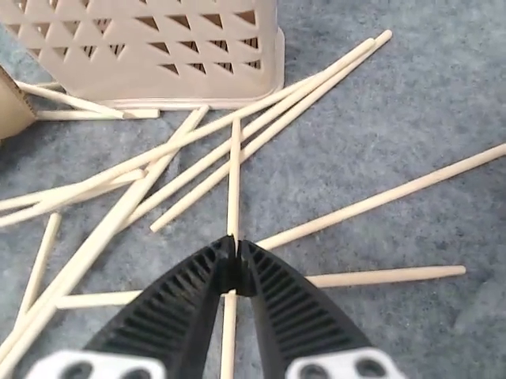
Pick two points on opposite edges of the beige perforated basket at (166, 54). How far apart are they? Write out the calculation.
Physical size ~ 14.7 cm
Edge pixels: (32, 54), (283, 54)
Size in pixels = 283 - 32 = 251 px
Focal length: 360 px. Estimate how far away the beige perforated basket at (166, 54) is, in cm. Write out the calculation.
Depth = focal length * physical size / size in pixels = 360 * 14.7 / 251 = 21.1 cm
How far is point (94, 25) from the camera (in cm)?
17.5
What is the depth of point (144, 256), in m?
0.193
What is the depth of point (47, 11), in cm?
16.9
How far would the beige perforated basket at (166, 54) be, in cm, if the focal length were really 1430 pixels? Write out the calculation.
Depth = focal length * physical size / size in pixels = 1430 * 14.7 / 251 = 83.7 cm
